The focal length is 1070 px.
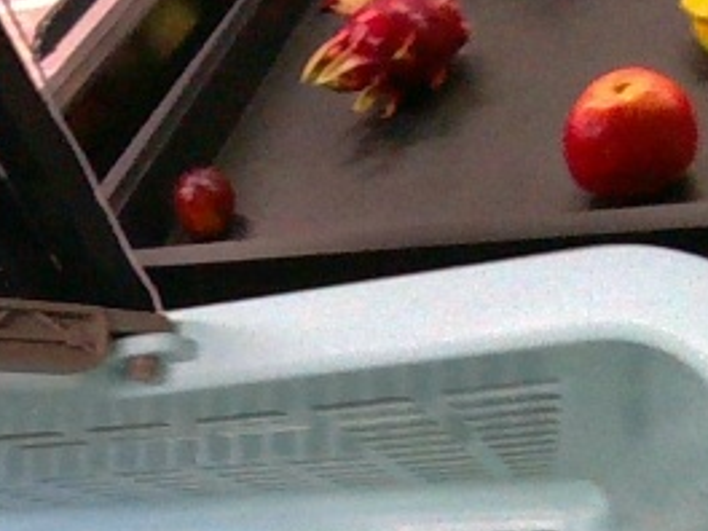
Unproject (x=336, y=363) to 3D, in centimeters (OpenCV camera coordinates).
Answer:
(-0.4, 2.1, 22.8)

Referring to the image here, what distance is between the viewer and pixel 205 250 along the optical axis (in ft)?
2.940

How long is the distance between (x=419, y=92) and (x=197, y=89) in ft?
0.769

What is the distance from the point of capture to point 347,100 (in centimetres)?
113.5

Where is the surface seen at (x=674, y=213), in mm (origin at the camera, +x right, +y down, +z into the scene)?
(203, -31, 740)

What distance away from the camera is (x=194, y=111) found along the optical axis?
112.8 centimetres

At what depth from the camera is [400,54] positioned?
1.056 m

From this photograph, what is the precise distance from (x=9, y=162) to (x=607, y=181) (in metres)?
0.453

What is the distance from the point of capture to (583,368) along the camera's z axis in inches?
9.18

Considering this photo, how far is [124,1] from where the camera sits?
3.952 ft

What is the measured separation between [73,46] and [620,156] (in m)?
0.600

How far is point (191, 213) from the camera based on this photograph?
1.018 meters

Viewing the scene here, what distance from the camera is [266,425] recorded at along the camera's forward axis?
0.906 ft

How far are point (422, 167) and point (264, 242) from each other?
186mm

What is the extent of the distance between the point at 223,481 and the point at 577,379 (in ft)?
0.546

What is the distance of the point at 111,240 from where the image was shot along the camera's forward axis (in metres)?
0.868

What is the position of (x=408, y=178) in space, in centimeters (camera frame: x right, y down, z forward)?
(4.5, -7.5, 98.6)
